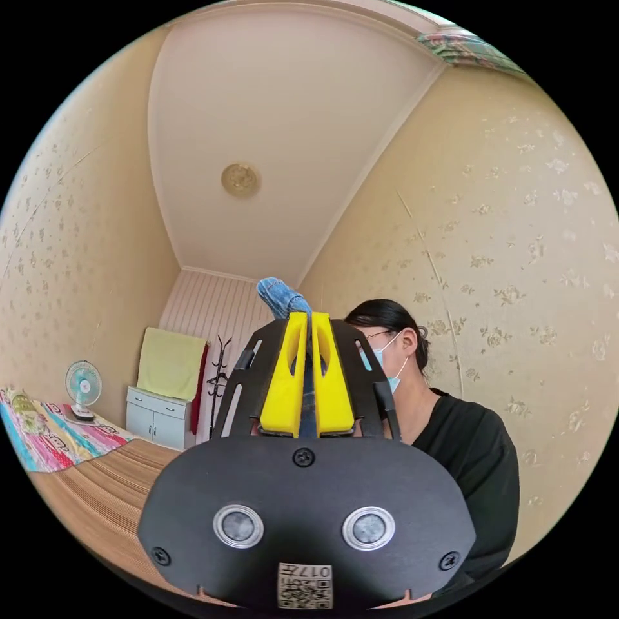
Between the point at (390, 220) and the yellow cloth at (171, 364), how far is it? No need to be exact. Somewhere around 3.4 m.
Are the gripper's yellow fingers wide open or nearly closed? They are nearly closed, with only a narrow gap between them.
Is the point at (456, 322) further away from the camera than the yellow cloth at (171, 364)? no
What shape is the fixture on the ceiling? The ceiling fixture is round.
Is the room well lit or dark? The room is well lit.
